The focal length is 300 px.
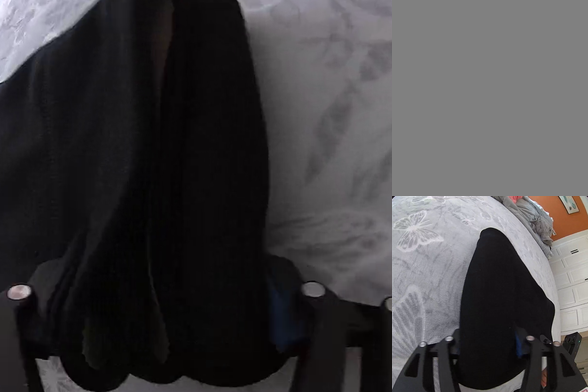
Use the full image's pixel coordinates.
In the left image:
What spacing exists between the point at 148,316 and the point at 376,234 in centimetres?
8.7

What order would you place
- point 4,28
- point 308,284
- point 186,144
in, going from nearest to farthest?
point 308,284 → point 186,144 → point 4,28

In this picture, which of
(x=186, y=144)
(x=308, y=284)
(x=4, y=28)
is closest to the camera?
(x=308, y=284)

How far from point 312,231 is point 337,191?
18mm

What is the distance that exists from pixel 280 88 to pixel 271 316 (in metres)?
0.096

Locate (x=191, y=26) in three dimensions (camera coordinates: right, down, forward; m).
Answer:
(-0.001, -0.075, 0.117)

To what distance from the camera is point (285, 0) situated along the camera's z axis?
13.3cm

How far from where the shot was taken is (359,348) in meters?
0.088

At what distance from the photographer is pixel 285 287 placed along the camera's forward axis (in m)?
0.085

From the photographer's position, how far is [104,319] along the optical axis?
98mm

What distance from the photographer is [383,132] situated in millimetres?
99

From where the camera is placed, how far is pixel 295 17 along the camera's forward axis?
128mm

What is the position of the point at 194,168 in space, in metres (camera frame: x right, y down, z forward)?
(0.000, -0.010, 0.105)

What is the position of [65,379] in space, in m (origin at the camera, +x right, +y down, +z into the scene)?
(-0.078, 0.121, 0.152)

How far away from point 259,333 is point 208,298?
0.020 metres

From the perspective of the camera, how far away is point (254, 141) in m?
0.108

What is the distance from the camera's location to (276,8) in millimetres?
135

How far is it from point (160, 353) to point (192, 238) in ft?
0.147

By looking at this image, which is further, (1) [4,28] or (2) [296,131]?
(1) [4,28]

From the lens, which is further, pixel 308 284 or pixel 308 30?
pixel 308 30

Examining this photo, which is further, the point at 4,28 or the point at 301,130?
the point at 4,28

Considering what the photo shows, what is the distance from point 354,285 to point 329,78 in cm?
8.5

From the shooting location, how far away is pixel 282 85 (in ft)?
0.413
